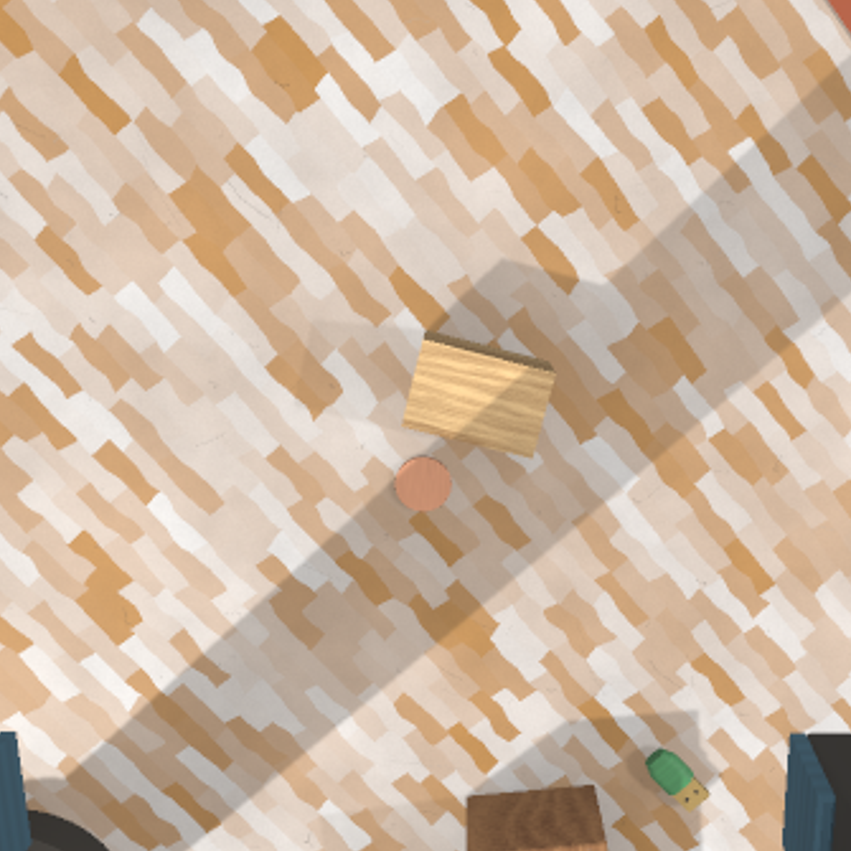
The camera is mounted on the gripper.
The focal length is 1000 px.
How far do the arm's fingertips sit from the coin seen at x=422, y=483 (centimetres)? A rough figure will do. 26
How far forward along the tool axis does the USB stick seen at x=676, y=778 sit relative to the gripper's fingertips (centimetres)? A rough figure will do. 26
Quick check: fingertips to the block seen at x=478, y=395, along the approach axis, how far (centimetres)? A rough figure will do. 24
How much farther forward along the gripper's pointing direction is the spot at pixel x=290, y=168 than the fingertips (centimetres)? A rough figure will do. 26
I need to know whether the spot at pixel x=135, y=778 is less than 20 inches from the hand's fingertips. yes
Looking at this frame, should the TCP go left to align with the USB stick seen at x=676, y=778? no
